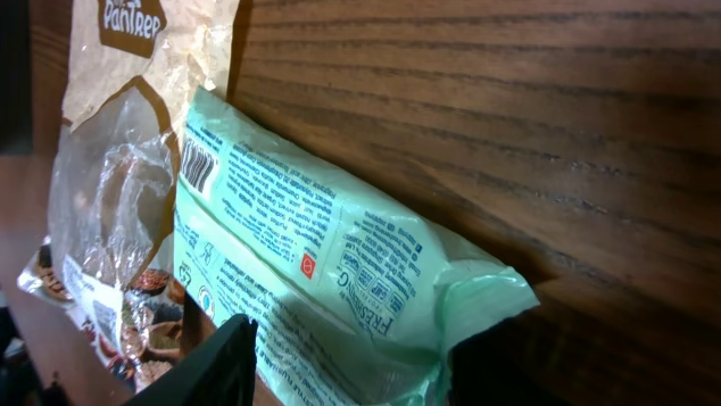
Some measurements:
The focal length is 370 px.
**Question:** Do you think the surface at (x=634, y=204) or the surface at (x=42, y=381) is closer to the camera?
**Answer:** the surface at (x=634, y=204)

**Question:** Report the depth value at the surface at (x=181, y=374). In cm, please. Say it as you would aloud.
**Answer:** six centimetres

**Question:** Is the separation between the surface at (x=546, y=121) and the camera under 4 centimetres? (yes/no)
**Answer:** no

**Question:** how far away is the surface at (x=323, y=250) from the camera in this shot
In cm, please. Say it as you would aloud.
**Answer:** ten centimetres

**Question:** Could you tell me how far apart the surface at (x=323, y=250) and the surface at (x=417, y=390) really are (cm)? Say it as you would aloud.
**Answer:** four centimetres

